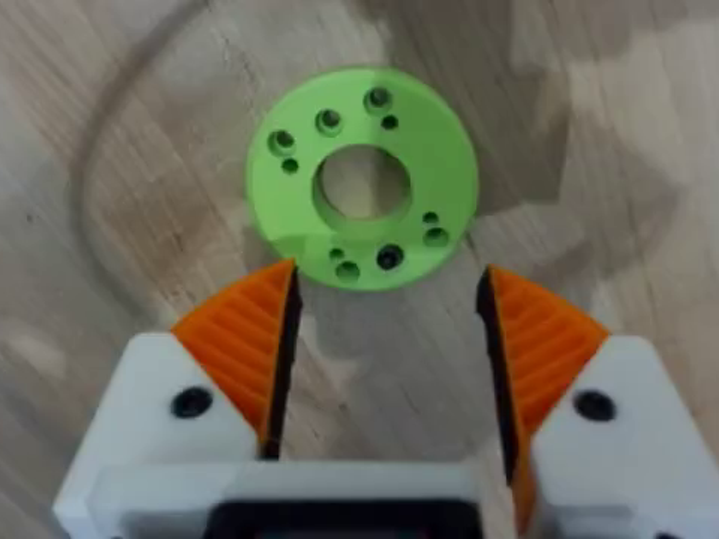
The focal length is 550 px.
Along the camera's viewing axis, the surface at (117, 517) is 119 millimetres out.
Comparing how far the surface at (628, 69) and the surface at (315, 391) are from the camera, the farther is the surface at (315, 391).
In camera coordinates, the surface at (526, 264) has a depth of 239 millimetres.
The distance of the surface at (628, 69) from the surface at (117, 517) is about 216 millimetres.
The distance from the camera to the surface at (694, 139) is 212 millimetres.
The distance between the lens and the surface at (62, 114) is 218 millimetres.
